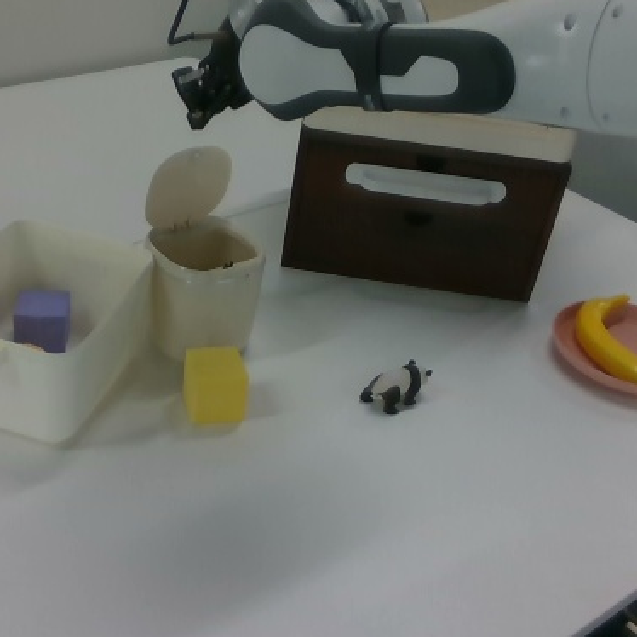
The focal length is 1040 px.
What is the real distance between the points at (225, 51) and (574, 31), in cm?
40.8
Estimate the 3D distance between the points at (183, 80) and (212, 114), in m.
0.088
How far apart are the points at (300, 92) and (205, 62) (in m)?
0.249
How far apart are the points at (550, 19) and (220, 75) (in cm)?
42.2
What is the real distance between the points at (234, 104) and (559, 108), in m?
0.474
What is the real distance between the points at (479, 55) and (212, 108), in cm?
44.6
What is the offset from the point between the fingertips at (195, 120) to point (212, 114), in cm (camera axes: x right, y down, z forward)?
1.9, -0.1, -2.5
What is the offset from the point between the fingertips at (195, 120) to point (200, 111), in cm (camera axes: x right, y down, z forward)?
0.6, -0.3, -3.4
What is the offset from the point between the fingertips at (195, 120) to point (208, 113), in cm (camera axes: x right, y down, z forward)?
1.6, -0.2, -3.2
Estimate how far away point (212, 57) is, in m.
1.055
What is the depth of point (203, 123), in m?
1.167
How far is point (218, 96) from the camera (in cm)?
110.1
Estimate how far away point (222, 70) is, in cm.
105.1
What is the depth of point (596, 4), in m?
0.703
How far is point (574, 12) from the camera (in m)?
0.710
